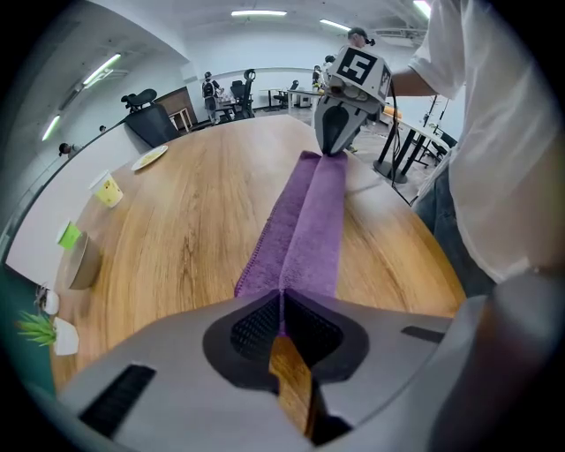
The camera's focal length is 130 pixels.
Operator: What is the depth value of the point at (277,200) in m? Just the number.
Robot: 0.190
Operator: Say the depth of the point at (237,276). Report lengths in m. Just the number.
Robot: 0.130
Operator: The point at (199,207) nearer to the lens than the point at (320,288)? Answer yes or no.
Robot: No
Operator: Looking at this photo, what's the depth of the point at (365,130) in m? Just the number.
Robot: 2.618
